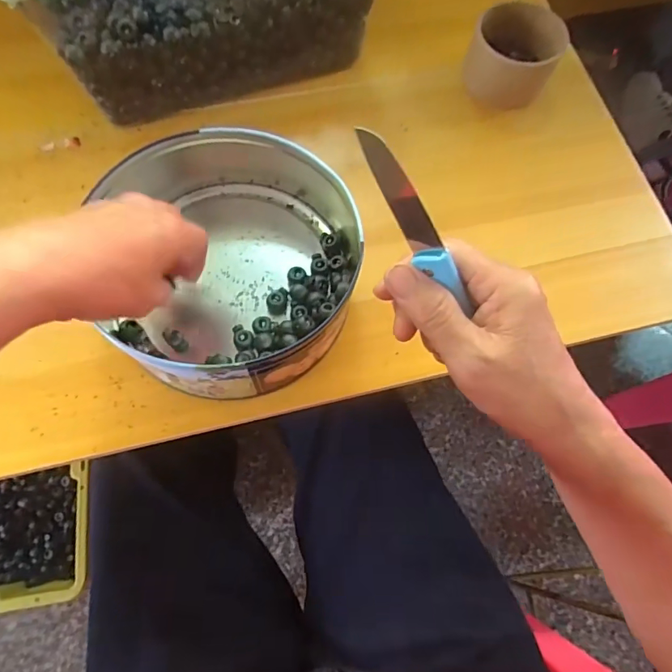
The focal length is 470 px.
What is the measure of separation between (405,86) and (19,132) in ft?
1.177

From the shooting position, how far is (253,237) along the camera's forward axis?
1.307 ft

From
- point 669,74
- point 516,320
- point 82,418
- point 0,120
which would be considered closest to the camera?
point 516,320

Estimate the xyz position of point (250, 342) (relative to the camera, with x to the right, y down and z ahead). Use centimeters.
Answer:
(-6.5, 0.5, 35.8)

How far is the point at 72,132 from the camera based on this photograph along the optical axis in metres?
0.423

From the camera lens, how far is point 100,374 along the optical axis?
0.359 m

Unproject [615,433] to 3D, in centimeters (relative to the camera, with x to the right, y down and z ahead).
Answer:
(14.1, 4.9, 24.1)

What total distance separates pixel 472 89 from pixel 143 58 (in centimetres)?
30.1

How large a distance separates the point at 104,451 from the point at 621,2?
1007 millimetres

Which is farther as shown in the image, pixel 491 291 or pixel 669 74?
pixel 669 74

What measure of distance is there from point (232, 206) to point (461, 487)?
669 millimetres

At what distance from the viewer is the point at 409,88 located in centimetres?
45.2

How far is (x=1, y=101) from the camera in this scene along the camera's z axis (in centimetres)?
42.5

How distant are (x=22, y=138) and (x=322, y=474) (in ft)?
1.380

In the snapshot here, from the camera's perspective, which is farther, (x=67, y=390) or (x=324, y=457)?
(x=324, y=457)

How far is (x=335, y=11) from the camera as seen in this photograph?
1.322ft

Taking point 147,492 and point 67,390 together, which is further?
point 147,492

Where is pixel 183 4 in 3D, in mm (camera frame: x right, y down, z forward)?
(-125, -272, 382)

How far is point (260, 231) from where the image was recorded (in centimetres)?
40.1

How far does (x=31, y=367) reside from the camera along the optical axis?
35.6cm

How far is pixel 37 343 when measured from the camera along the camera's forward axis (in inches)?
14.23

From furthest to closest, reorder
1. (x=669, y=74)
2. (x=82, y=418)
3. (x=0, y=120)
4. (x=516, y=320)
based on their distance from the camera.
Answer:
(x=669, y=74)
(x=0, y=120)
(x=82, y=418)
(x=516, y=320)

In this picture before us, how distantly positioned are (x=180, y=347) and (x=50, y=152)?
0.230 m
